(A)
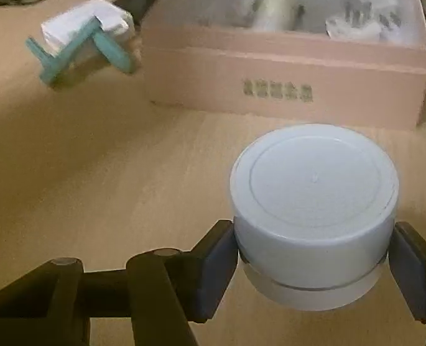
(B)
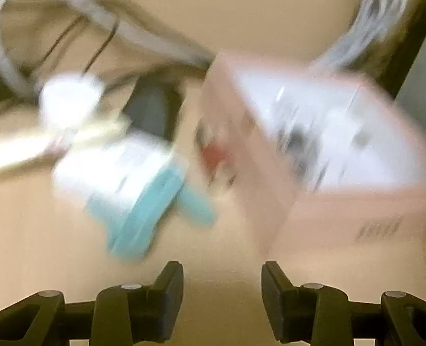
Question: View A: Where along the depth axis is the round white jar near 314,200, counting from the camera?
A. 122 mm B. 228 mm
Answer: A

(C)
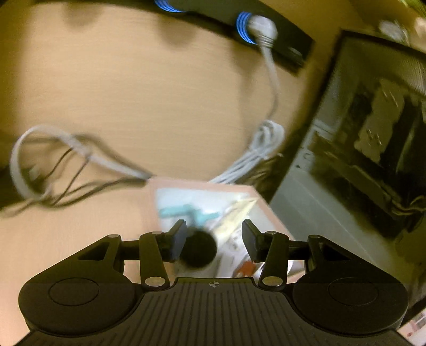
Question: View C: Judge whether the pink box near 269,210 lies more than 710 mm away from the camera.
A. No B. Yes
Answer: A

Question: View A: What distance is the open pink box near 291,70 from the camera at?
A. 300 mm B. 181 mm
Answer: A

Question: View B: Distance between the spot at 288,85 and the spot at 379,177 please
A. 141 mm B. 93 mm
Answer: A

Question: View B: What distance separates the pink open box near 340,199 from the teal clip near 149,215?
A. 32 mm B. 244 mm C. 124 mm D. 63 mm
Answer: C

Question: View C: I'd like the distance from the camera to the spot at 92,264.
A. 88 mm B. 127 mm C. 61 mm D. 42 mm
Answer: C

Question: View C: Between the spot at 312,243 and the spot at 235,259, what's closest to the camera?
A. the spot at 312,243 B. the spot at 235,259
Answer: A

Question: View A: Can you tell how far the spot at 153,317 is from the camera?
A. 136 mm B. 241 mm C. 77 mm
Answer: C

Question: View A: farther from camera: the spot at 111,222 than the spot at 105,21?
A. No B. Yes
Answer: A

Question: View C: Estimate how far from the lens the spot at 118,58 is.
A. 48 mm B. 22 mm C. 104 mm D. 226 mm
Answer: D

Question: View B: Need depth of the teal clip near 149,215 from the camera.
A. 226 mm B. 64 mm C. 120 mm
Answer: A

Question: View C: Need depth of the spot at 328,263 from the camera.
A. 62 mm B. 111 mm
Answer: A

